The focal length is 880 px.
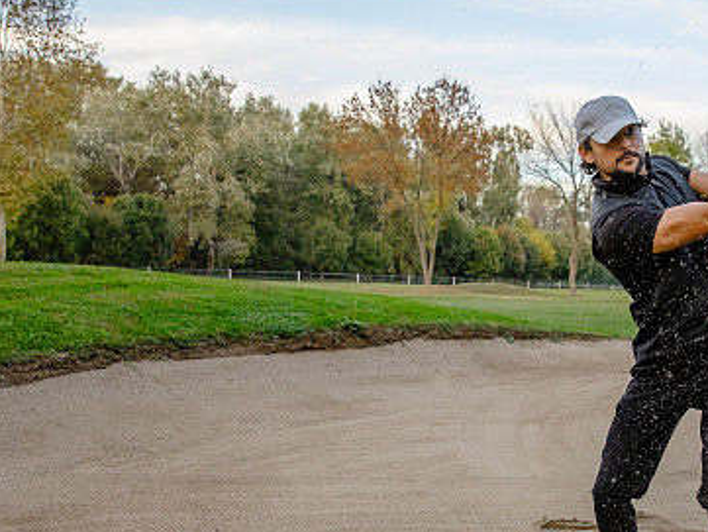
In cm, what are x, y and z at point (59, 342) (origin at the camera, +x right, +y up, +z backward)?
(-306, -85, -1005)

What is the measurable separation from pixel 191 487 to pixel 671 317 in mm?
4054

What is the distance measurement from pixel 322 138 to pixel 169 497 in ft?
188

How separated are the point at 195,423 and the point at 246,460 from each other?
4.56 ft

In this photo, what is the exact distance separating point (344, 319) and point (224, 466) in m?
6.02

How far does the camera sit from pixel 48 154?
31761 mm

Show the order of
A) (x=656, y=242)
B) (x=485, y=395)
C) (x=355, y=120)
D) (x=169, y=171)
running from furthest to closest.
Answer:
(x=169, y=171)
(x=355, y=120)
(x=485, y=395)
(x=656, y=242)

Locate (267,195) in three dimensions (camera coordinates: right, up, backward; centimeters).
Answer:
(-527, 439, -5956)

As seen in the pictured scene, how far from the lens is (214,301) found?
13220mm

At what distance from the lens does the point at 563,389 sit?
11180 mm

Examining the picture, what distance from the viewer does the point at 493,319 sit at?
16.3 metres

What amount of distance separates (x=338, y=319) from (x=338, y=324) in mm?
388

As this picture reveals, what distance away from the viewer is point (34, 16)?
2910 cm

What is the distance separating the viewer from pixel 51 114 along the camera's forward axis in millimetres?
29471

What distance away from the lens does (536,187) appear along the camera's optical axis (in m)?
64.5

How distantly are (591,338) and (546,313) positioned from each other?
1054 centimetres

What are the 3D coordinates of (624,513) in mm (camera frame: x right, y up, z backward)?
(1271, -1165, -3956)

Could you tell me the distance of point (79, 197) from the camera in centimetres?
5118

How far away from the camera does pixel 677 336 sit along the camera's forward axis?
12.0 ft

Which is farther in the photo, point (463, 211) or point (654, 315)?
point (463, 211)

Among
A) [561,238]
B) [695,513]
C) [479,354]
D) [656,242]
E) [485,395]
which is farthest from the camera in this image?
[561,238]

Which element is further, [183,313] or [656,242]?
[183,313]

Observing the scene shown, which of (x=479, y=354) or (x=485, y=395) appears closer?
(x=485, y=395)
